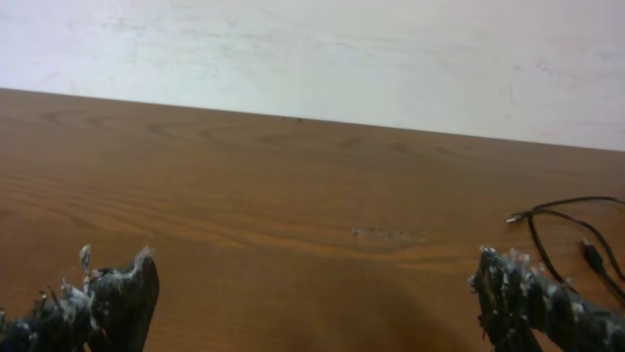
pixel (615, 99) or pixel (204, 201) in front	Pixel (204, 201)
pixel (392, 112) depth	23.1in
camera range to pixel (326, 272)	12.0in
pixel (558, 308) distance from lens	2.6in
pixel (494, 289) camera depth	3.4in
